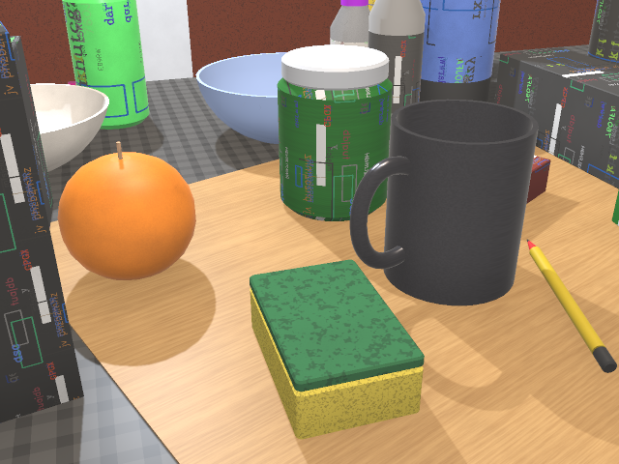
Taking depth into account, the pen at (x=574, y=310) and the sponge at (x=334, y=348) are 0.157 m apart.
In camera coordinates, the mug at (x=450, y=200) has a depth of 0.368 m.
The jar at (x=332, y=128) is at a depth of 0.458 m.
